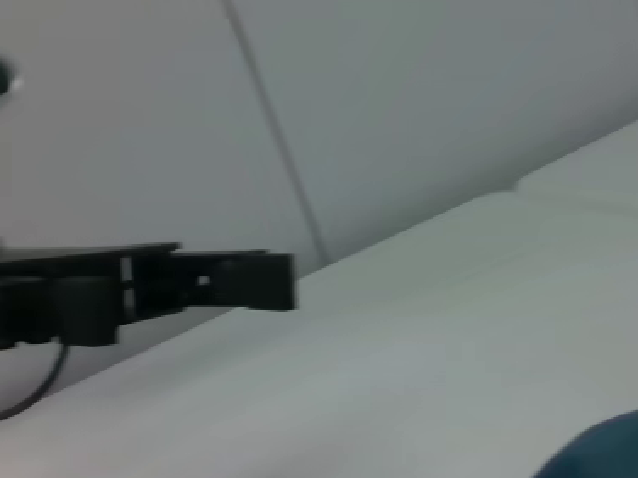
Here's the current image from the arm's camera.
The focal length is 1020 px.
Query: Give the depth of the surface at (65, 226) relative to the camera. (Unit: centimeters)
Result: 85.6 centimeters.
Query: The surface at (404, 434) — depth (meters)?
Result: 0.562 meters.
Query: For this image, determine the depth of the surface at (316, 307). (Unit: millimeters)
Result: 801 millimeters.
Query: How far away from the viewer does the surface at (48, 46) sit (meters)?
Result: 0.822 meters.
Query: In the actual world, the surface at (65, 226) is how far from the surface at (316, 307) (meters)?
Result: 0.223 meters.
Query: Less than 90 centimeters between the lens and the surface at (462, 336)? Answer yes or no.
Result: Yes.
